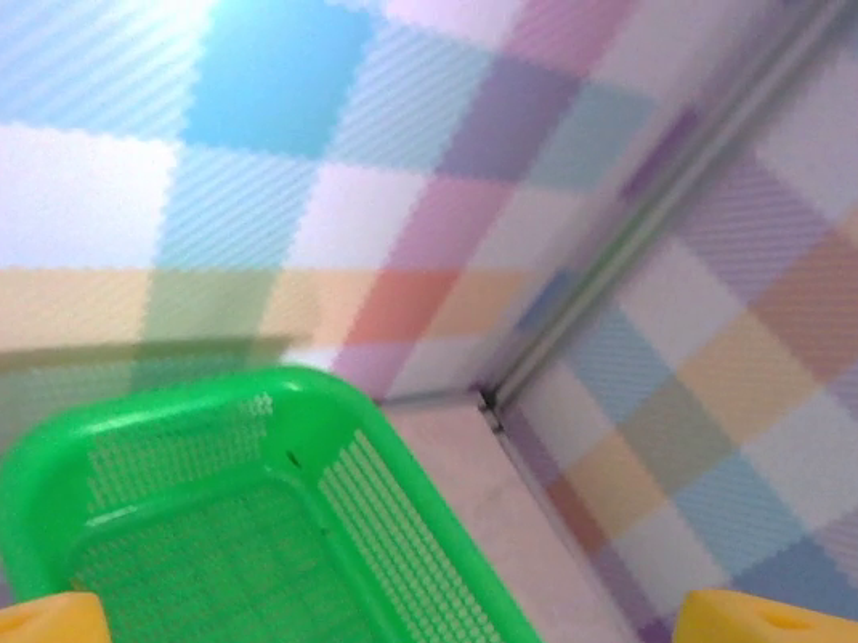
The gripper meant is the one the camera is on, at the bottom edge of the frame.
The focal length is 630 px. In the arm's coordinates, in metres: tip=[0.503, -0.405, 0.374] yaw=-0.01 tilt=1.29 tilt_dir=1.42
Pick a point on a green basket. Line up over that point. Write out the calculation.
Green basket: pixel (286, 576)
Spot straight below the gripper: below the image
Offset right in the image ≈ 0.074 m
Offset up in the image ≈ 0.198 m
Image right, in the arm's axes = (cos(yaw), sin(yaw)) = (cos(-0.01), sin(-0.01)) = (1.000, -0.010)
Image up, in the arm's axes = (-sin(yaw), cos(yaw)) = (0.010, 1.000)
Move = offset right * image right + offset up * image up = 0.074 * (1.000, -0.010) + 0.198 * (0.010, 1.000) = (0.076, 0.197) m
Goal = tip + move = (0.503, -0.405) + (0.076, 0.197) = (0.579, -0.208) m
Distance to move = sqrt(0.076^2 + 0.197^2) = 0.211 m
Lined up before the move (within 0.02 m)? 0.211 >= 0.02, so no
